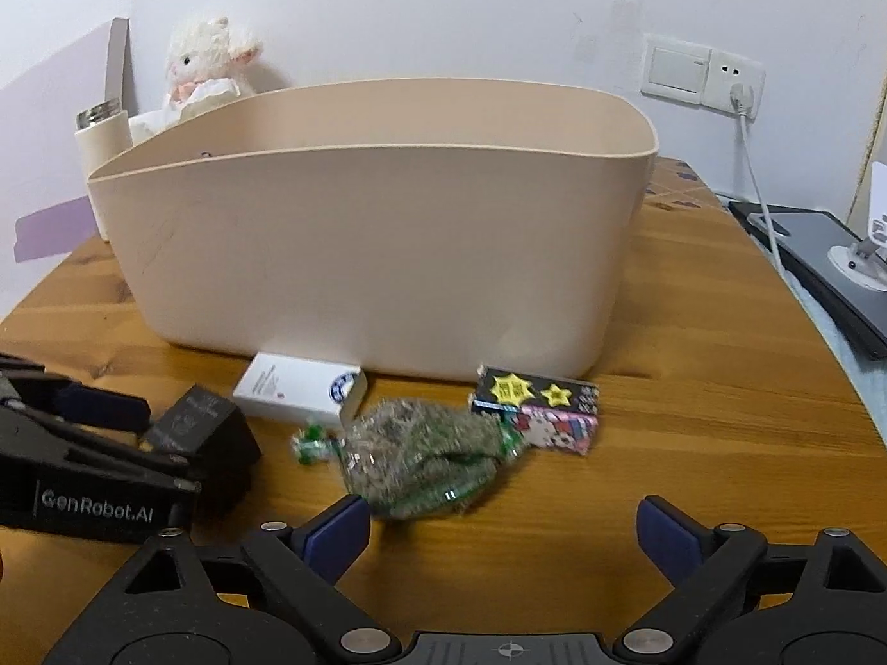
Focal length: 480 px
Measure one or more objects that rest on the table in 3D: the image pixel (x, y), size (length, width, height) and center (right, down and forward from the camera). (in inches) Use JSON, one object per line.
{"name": "black pink patterned box", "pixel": [548, 412], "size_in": [2.0, 0.9, 0.9], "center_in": [1.5, 1.4, 7.8]}

